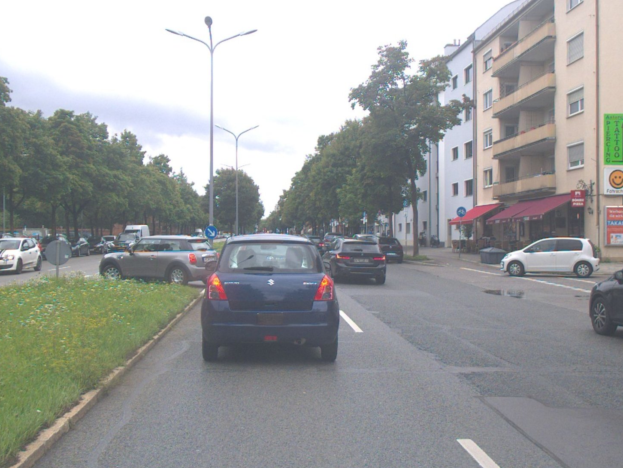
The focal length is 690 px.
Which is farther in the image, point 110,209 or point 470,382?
point 110,209

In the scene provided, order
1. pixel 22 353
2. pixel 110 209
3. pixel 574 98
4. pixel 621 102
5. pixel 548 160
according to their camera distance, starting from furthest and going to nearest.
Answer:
pixel 110 209
pixel 548 160
pixel 574 98
pixel 621 102
pixel 22 353

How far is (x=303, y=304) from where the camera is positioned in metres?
8.08

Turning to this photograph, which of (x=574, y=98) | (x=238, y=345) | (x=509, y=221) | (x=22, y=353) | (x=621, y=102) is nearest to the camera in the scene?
(x=22, y=353)

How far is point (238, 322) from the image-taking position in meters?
7.96

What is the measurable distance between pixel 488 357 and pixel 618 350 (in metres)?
2.24

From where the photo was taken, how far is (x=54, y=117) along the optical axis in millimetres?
55265

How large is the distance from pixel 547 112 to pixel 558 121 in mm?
4839

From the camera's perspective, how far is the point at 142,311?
34.8 ft

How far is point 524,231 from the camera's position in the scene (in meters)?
44.4

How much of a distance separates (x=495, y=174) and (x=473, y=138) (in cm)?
605

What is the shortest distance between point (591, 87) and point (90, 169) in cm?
3716

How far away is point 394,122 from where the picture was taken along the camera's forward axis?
41.5 metres

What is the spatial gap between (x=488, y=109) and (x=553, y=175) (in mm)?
12864

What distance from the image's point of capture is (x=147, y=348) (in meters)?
8.76

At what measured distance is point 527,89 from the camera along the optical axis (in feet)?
140

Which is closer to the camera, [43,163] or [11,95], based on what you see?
[11,95]

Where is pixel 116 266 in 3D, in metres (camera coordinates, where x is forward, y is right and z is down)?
(20.40, -5.79, 0.92)

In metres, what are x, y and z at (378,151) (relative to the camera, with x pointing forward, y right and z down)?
(39.75, 3.81, -4.46)

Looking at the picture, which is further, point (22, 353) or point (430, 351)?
point (430, 351)

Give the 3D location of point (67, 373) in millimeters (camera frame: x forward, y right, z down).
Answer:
(6045, -2151, 1167)

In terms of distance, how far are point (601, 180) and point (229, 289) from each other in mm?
30900

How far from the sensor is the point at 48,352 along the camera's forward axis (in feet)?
23.2
